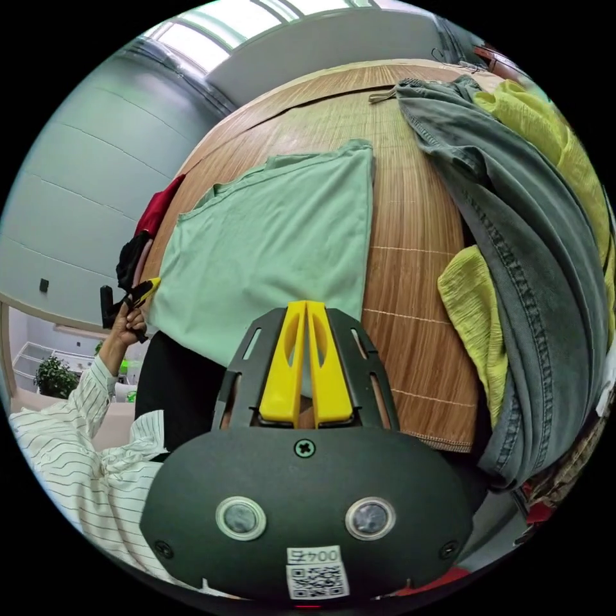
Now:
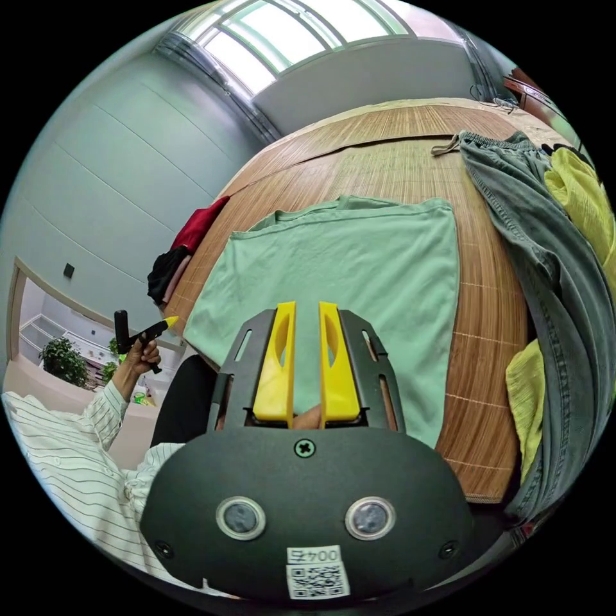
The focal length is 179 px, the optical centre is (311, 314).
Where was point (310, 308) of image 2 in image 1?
[236, 263]
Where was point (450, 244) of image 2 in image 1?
[360, 179]
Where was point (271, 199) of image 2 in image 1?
[218, 169]
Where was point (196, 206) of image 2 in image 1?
[155, 191]
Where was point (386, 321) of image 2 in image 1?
[294, 263]
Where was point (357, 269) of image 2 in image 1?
[274, 219]
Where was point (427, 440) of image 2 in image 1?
hidden
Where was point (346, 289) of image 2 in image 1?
[263, 241]
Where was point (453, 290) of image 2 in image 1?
[363, 220]
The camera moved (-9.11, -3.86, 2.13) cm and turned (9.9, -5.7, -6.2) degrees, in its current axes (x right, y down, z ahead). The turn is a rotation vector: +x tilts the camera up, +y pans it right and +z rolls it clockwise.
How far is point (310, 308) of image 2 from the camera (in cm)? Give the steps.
Match in image 1: (236, 263)
Lens distortion: too large to triangulate
Depth ≈ 28.6 cm
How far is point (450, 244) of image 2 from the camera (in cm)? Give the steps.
Match in image 1: (360, 179)
Lens distortion: too large to triangulate
Depth ≈ 20.1 cm
